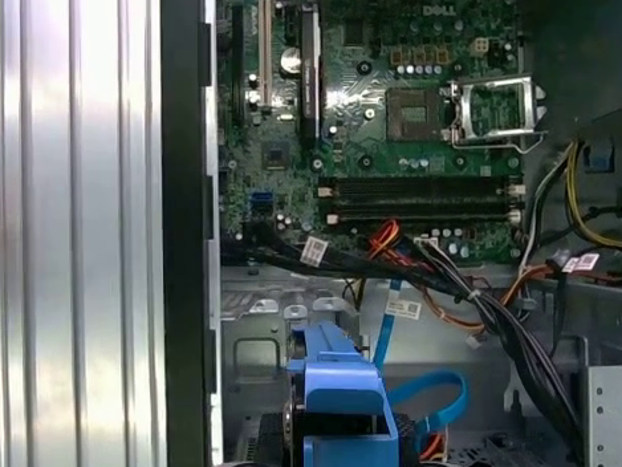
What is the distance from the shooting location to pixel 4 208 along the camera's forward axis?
16.55 inches

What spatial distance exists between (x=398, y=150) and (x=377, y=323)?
0.456ft

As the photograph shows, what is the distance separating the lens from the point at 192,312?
9.98 inches

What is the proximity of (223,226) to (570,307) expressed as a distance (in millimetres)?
253

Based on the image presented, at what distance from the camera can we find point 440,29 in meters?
0.422

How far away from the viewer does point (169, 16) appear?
0.253 m

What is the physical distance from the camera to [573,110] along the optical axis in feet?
1.187

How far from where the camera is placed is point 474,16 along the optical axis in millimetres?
424

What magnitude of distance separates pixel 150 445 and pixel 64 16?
1.176 ft

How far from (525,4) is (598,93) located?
132 millimetres

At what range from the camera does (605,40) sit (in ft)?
1.072

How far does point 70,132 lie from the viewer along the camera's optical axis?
0.424 meters

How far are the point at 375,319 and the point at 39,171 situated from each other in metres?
0.299

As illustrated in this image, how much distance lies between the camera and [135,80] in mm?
428

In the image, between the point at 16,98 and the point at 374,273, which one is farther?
the point at 16,98

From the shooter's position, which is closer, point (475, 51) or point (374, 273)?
point (374, 273)

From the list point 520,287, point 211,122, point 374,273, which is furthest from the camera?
point 520,287

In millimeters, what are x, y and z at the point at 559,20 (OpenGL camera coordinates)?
(178, 153, -380)

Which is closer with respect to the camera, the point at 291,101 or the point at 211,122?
the point at 211,122

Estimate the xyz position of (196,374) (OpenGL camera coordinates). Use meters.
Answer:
(-0.055, -0.068, -0.253)

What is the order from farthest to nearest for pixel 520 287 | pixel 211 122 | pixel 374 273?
pixel 520 287 > pixel 374 273 > pixel 211 122

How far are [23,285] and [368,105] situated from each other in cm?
31.5

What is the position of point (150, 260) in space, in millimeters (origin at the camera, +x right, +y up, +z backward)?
(-132, -22, -431)
